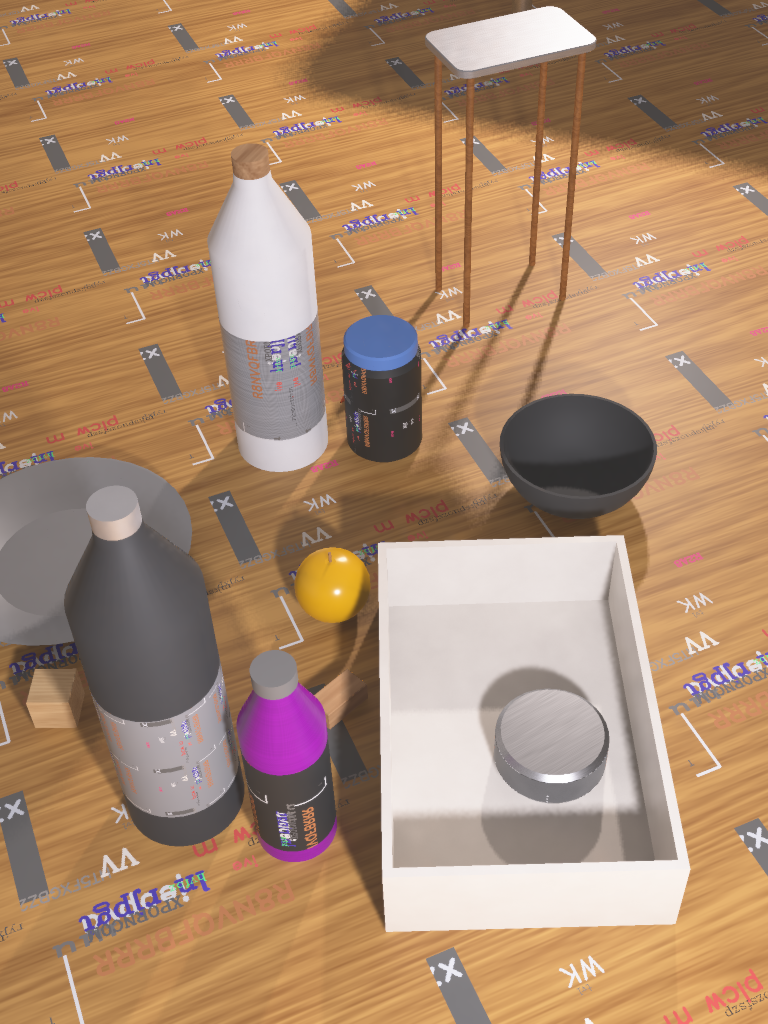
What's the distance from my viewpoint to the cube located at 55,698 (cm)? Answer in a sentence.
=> Its depth is about 99.6 centimetres.
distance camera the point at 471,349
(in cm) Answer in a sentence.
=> I'd estimate 134.1 centimetres.
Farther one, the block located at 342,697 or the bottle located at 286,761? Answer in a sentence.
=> My answer is the block.
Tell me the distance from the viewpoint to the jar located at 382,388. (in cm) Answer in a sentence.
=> It's roughly 115.1 centimetres from the lens.
